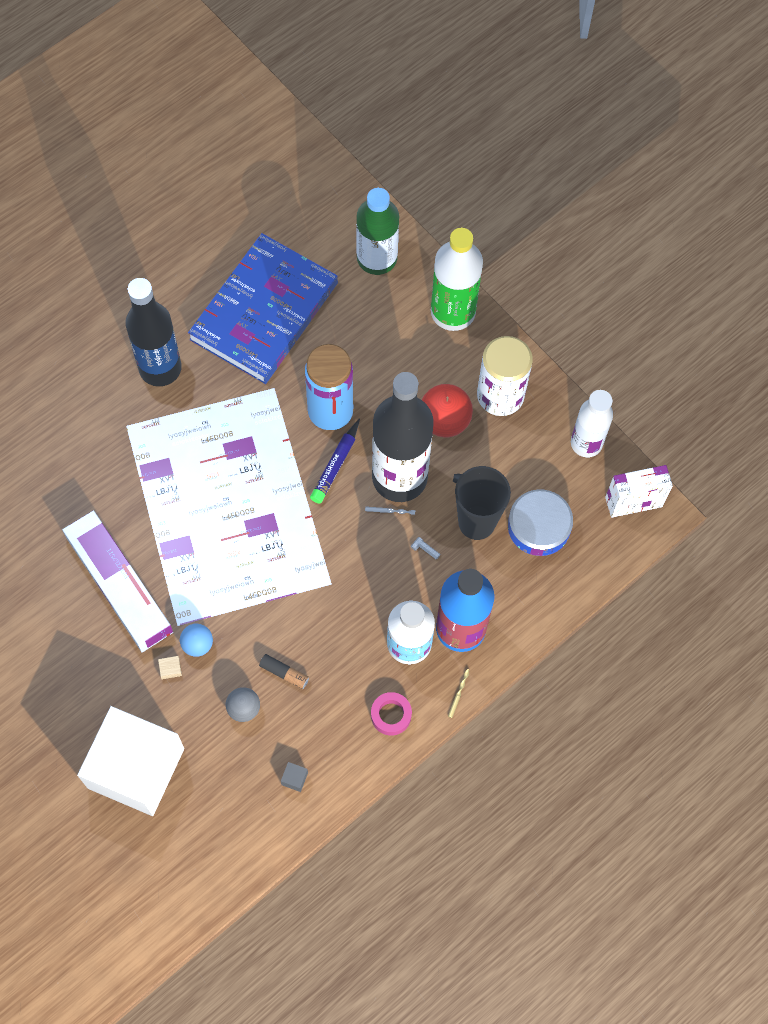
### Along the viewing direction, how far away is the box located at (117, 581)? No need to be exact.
217 centimeters, roughly.

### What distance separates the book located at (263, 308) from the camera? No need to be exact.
Depth: 233 centimeters.

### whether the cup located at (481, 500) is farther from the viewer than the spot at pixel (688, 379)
no

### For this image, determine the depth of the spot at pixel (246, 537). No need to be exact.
It's 224 centimeters away.

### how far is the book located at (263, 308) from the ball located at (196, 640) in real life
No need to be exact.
roughly 49 centimeters

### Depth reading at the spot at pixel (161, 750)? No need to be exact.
Depth: 204 centimeters.

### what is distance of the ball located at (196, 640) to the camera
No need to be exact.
Close to 214 centimeters.

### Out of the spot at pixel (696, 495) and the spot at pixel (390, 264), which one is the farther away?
The more distant is the spot at pixel (696, 495).

